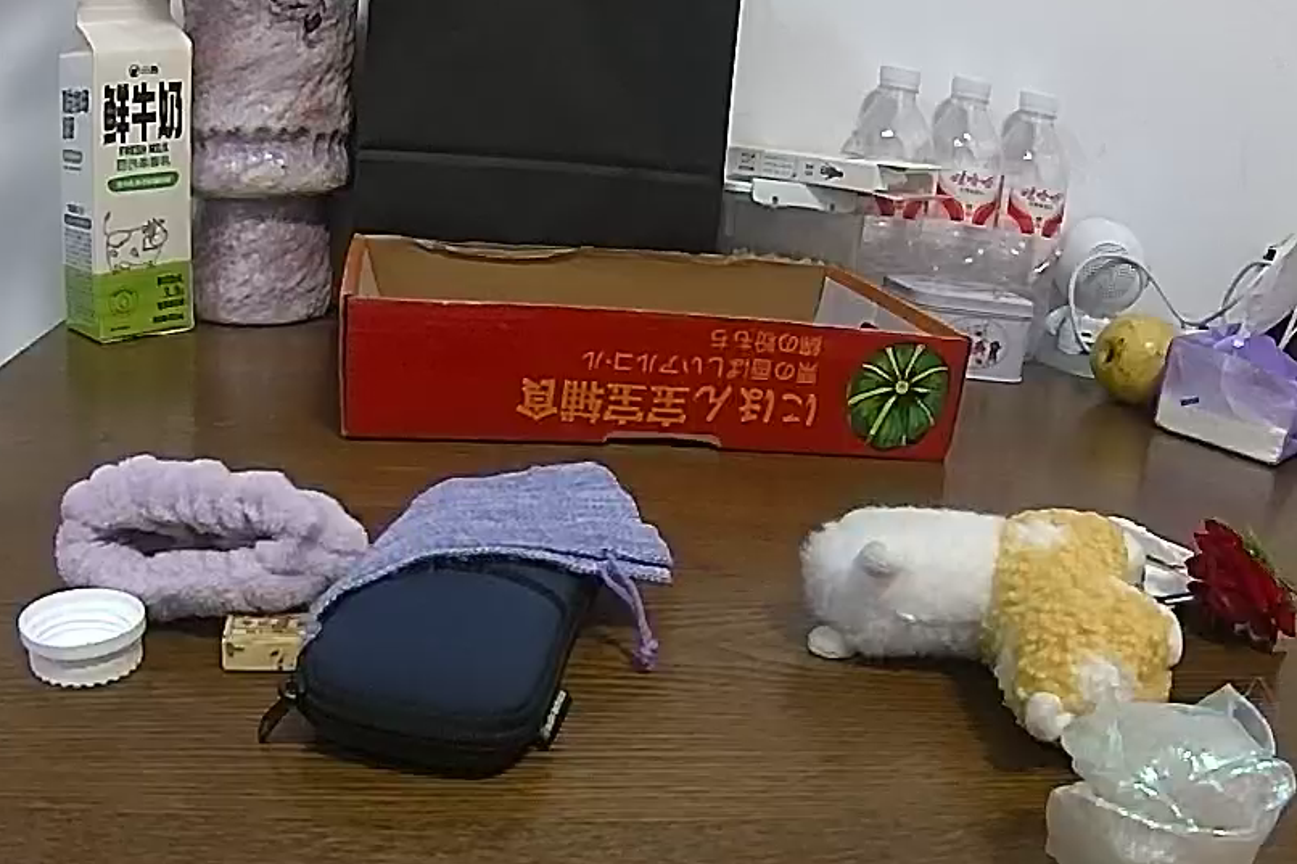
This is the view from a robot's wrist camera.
If the wrist turned the camera away from the navy zip pouch, would it be turning right or left?

Right.

Shifting the navy zip pouch which way, right or left in the camera view, would widen the horizontal gap between it and the white bottle cap at 79,636?

Right.

If the robot grabbed at the view's centre and missed the fluffy purple headband, which way should the next attempt move, right or left?

Left.

If the centre marker had to be moved to sit on the milk carton at 127,169, should the marker go right or left?

Left.

